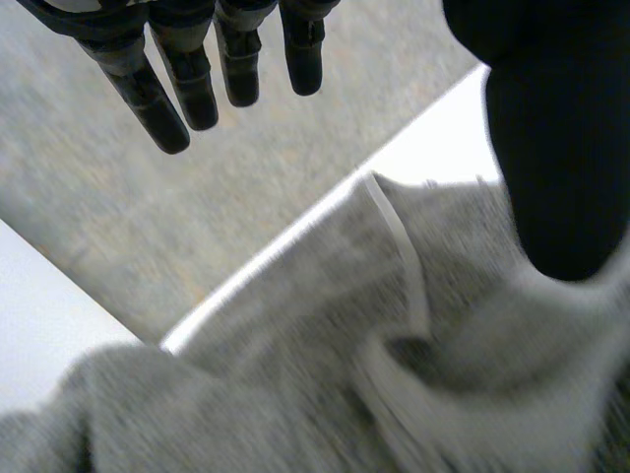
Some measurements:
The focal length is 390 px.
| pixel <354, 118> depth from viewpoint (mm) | 449 |
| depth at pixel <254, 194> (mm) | 445 |
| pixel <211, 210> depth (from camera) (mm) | 441 |
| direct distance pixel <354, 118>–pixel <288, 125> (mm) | 78 |
